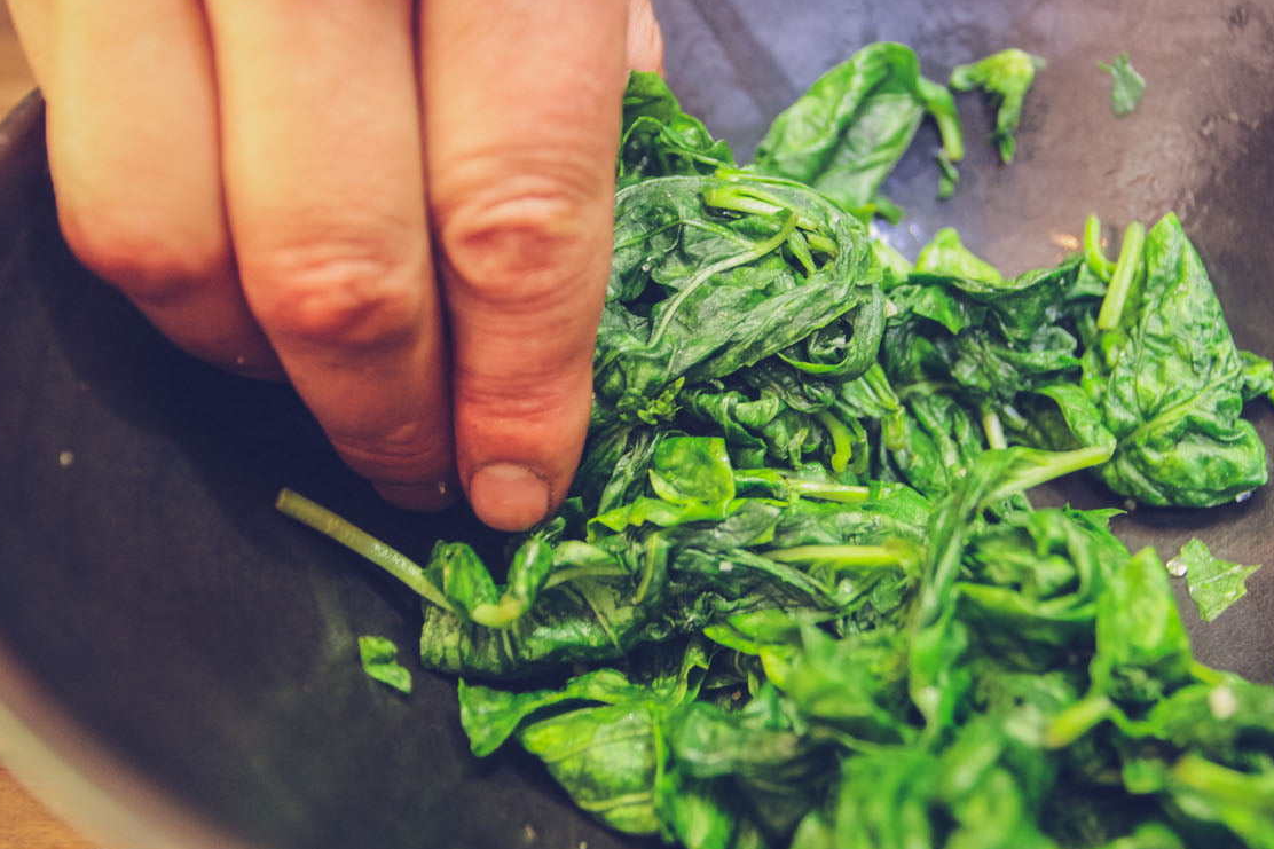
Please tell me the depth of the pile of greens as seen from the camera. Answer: ~7.7in
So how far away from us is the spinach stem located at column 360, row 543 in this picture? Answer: ~7.7in
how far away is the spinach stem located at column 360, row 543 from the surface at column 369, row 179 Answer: ~2.7in
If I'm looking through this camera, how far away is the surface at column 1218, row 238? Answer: ~9.7in
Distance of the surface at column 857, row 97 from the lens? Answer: ~9.9in
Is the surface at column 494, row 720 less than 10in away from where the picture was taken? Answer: yes
